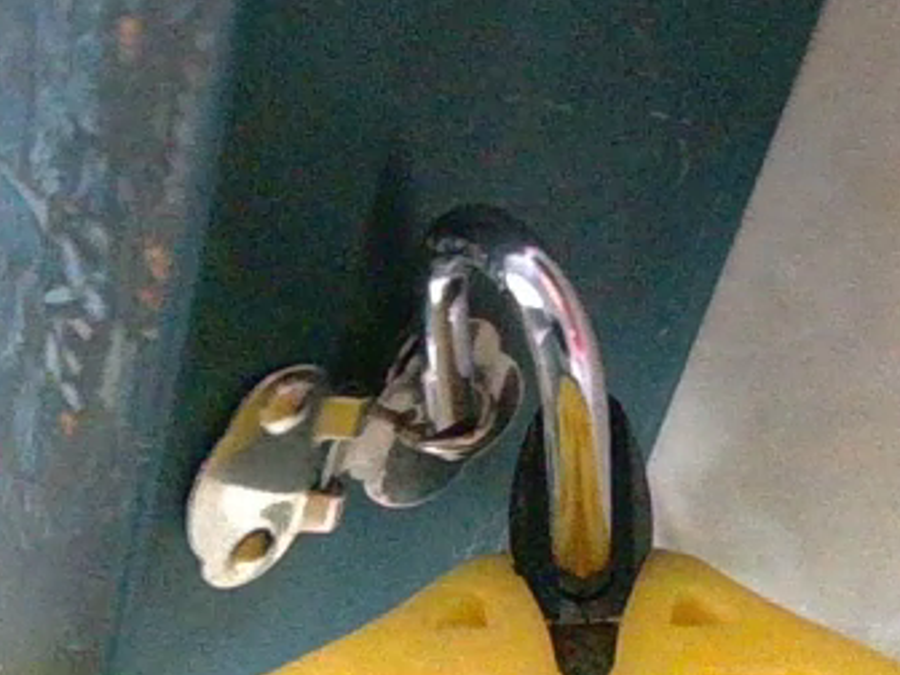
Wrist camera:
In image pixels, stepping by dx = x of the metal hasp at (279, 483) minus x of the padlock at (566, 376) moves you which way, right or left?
left

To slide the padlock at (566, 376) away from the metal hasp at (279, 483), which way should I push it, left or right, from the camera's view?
right

